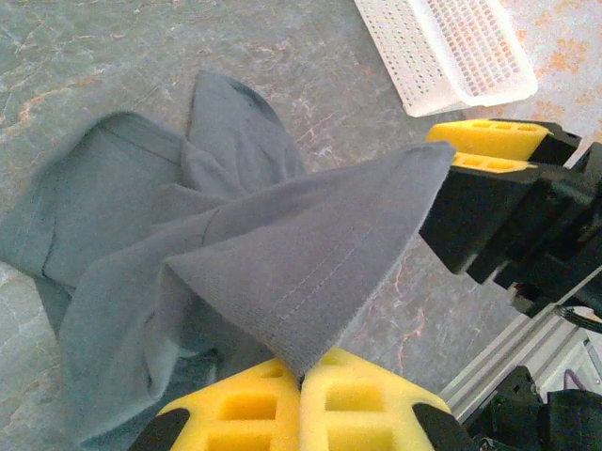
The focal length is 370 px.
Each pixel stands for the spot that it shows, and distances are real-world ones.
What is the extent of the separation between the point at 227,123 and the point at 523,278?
1.045ft

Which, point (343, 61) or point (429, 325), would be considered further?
point (343, 61)

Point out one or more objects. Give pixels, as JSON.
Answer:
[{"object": "t-shirt", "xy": [310, 254]}]

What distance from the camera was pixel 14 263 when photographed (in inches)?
10.66

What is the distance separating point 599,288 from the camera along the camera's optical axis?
0.164 meters

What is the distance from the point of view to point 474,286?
0.539m

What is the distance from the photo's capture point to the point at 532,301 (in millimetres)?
168

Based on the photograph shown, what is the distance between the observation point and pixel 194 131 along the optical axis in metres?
0.369

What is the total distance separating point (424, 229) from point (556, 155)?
3.29 inches

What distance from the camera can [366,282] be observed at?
3.42 inches

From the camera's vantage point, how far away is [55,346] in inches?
10.74

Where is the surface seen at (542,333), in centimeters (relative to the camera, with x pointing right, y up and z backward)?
(39.7, -17.3, -59.2)

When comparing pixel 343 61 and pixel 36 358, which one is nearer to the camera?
pixel 36 358

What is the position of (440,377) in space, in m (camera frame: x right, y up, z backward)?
(0.178, -0.187, -0.454)

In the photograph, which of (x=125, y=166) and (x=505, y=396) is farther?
(x=505, y=396)

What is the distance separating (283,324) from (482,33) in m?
0.746

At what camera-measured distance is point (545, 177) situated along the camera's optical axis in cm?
15.1

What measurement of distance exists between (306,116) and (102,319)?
0.329 metres
